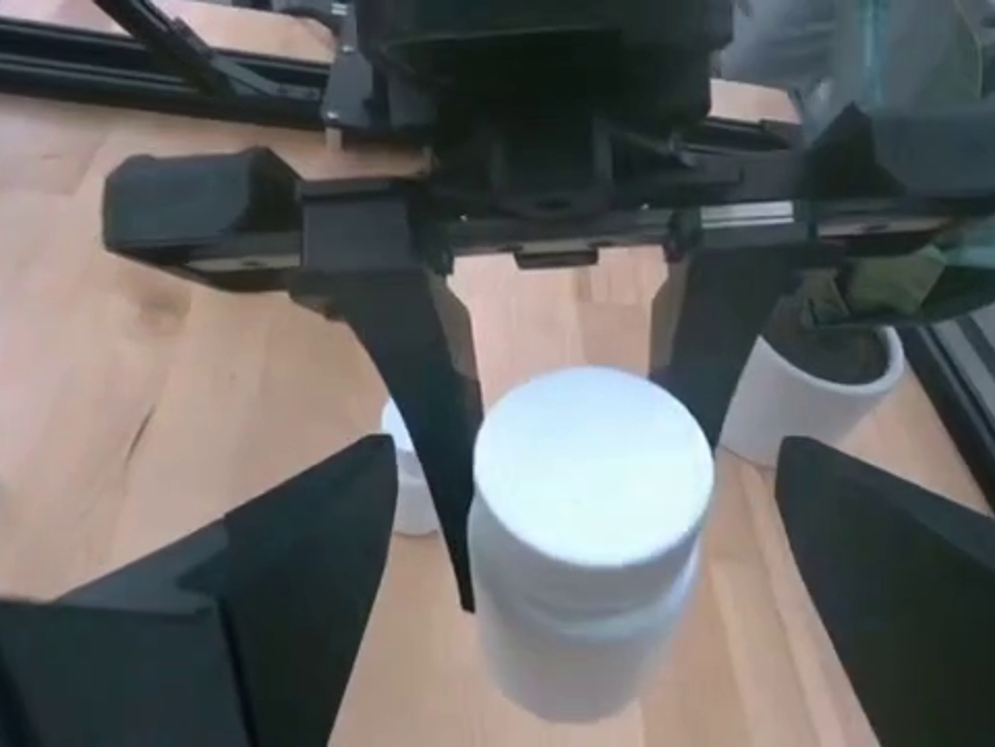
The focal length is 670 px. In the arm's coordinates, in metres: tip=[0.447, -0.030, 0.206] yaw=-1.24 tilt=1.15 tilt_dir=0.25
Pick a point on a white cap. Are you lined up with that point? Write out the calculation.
White cap: at (593, 453)
Going straight down, the gripper lands at: (586, 486)
Gap right in the image ≈ -0.002 m
Gap up in the image ≈ -0.003 m
Image right, in the arm's axes = (cos(yaw), sin(yaw)) = (cos(-1.24), sin(-1.24)) = (0.325, -0.946)
Image up, in the arm's axes = (-sin(yaw), cos(yaw)) = (0.946, 0.325)
Move = gap right · image right + gap up · image up = -0.002 · (0.325, -0.946) + (-0.003) · (0.946, 0.325) = (-0.003, 0.001) m
New position = tip + move = (0.447, -0.030) + (-0.003, 0.001) = (0.444, -0.029) m
Length of the move = √((-0.003)² + 0.001²) = 0.003 m
Lined up (within 0.02 m)? 0.003 < 0.02, so yes
